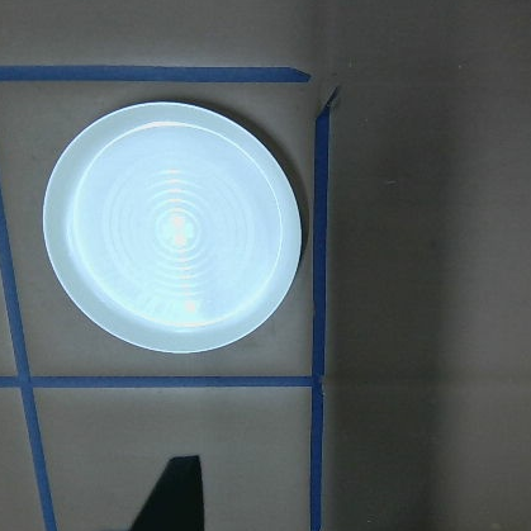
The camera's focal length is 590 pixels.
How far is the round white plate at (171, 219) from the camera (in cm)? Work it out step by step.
Physical size: about 18.3 cm
Edge pixels: (43, 227), (299, 227)
Size in pixels = 299 - 43 = 256 px
Depth = focal length * physical size / size in pixels = 590 * 18.3 / 256 = 42.2 cm
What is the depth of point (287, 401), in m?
0.480
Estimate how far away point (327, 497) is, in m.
0.510
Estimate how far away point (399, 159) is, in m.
0.418
